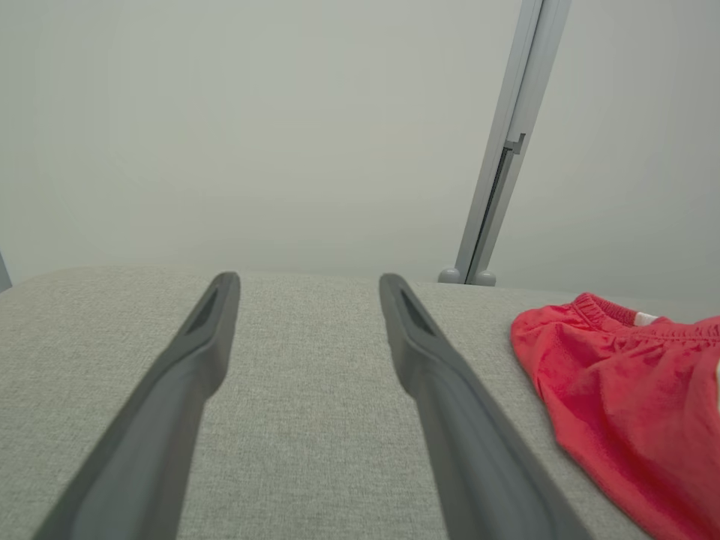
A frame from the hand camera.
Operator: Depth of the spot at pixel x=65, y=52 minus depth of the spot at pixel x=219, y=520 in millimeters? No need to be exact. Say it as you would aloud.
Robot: Three hundred sixty millimetres.
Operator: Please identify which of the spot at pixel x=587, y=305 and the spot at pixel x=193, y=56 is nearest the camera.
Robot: The spot at pixel x=587, y=305.
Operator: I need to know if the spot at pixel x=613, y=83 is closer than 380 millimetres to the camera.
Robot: No.
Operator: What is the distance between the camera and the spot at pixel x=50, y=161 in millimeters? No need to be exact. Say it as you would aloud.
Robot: Six hundred thirty-one millimetres.
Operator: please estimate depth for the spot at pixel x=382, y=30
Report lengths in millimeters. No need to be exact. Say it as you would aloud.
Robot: Five hundred sixty millimetres.
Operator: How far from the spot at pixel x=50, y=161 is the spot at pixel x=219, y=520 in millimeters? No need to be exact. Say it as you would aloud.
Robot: Seven hundred sixty-four millimetres.
